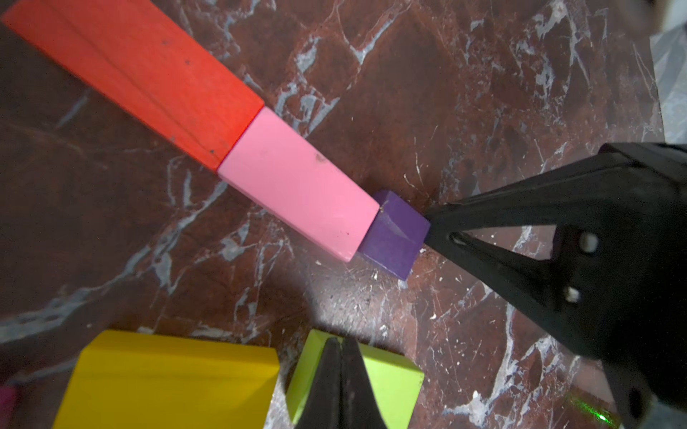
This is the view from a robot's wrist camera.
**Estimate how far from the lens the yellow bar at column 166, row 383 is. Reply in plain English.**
Along the camera's viewing axis, the yellow bar at column 166, row 383 is 7.7 cm out.

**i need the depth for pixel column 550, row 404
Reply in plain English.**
Pixel column 550, row 404 sits 19.5 cm from the camera.

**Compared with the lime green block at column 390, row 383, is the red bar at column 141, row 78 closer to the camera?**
Yes.

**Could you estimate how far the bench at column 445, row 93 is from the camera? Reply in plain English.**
Seen from the camera, the bench at column 445, row 93 lies at a depth of 14.3 cm.

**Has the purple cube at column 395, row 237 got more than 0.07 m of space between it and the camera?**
Yes.

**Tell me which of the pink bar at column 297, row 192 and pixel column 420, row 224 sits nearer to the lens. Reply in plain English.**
Comparing how far the pink bar at column 297, row 192 and pixel column 420, row 224 are from the camera, the nearer is the pink bar at column 297, row 192.

